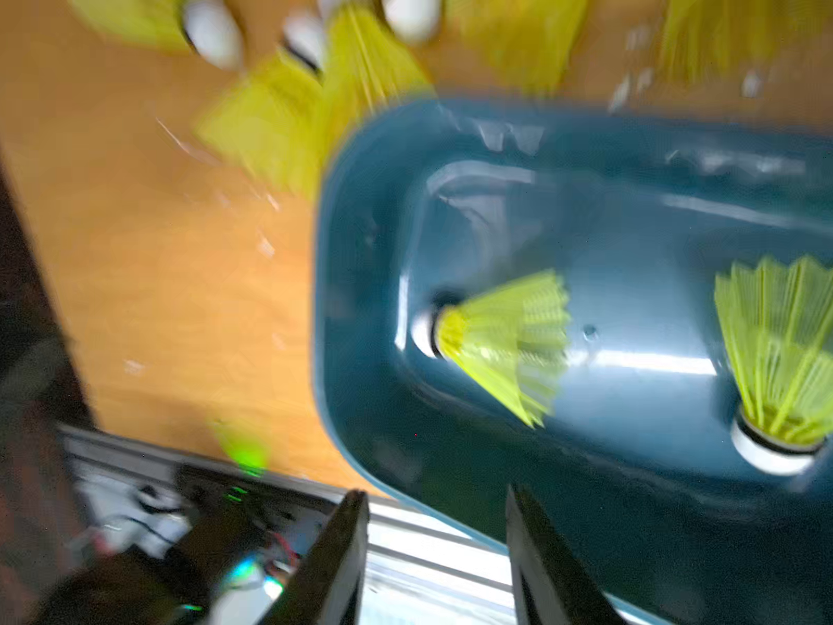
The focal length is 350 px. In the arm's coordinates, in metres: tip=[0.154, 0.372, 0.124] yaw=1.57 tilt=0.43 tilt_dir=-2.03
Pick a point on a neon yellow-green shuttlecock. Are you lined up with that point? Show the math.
Neon yellow-green shuttlecock: pixel (823, 330)
Going straight down, the gripper lands at: (491, 377)
Offset right in the image: about 0.124 m
Offset up in the image: about 0.031 m
Image right, in the arm's axes = (cos(yaw), sin(yaw)) = (cos(1.57), sin(1.57)) = (0.001, 1.000)
Image up, in the arm's axes = (-sin(yaw), cos(yaw)) = (-1.000, 0.001)
Move = offset right * image right + offset up * image up = 0.124 * (0.001, 1.000) + 0.031 * (-1.000, 0.001) = (-0.031, 0.124) m
Goal = tip + move = (0.154, 0.372) + (-0.031, 0.124) = (0.123, 0.496) m
Distance to move = sqrt((-0.031)^2 + 0.124^2) = 0.128 m
Lined up (within 0.02 m)? 0.128 >= 0.02, so no
